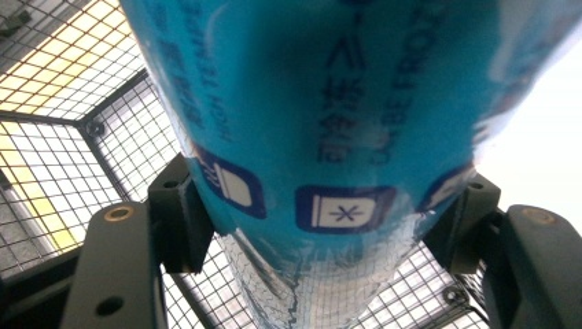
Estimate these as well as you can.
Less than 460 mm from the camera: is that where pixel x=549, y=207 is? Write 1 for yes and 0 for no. 1
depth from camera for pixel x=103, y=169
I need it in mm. around 264 mm
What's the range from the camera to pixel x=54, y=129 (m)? around 0.255 m
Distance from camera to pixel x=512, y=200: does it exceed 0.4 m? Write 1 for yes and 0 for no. 0
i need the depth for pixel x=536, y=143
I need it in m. around 0.233 m
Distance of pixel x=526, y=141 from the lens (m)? around 0.233 m
